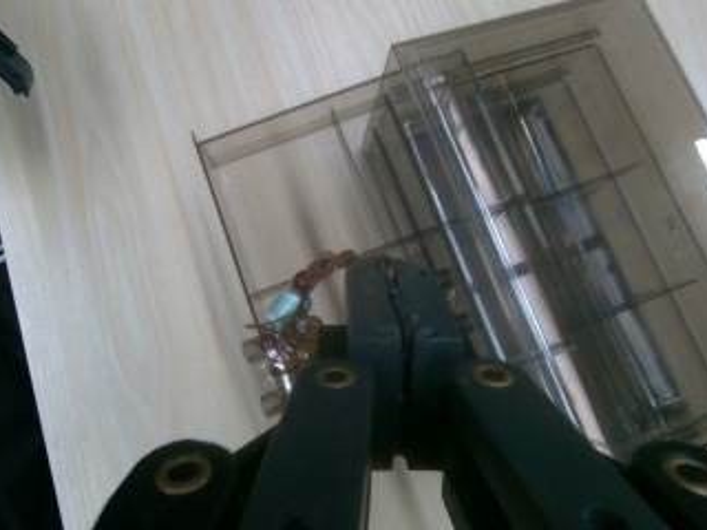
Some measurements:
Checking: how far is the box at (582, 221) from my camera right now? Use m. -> 0.311
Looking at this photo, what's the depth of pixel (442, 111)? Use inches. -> 8.2
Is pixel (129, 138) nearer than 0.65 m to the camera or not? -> Yes
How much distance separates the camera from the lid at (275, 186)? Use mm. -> 304
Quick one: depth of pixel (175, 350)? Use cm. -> 27.9
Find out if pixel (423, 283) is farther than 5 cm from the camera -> Yes
